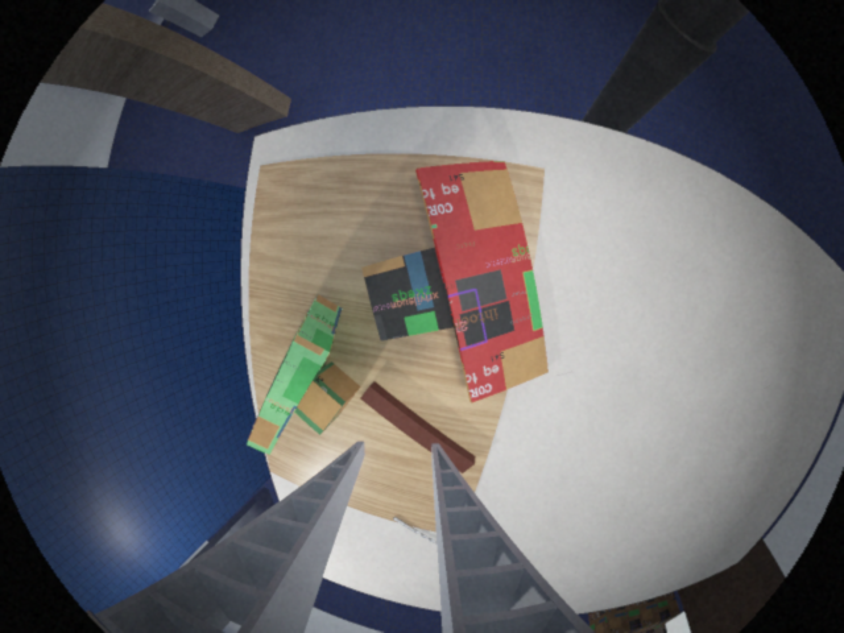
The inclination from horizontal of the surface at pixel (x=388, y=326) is 0°.
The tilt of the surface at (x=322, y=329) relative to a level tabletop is 90°.
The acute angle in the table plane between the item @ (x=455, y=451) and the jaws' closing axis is 36°.
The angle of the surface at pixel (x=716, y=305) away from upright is 90°.
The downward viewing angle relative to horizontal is 73°.
